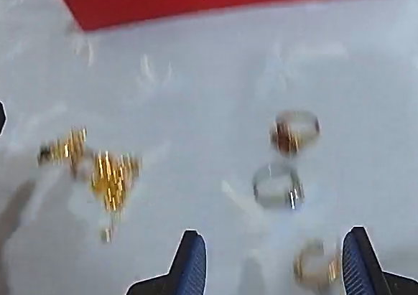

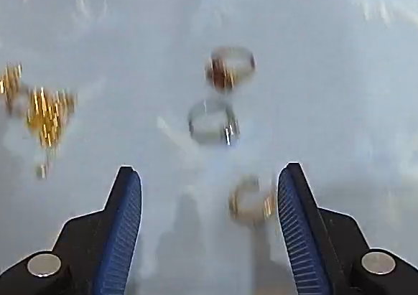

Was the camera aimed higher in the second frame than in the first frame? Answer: no
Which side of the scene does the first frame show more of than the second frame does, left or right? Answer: left
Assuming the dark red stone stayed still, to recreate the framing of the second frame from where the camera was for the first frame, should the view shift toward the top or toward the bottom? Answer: toward the bottom
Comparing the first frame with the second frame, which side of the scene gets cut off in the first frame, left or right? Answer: right
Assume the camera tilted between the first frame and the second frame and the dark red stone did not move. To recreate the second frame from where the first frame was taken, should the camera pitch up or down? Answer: down
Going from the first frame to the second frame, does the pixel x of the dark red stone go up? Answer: no
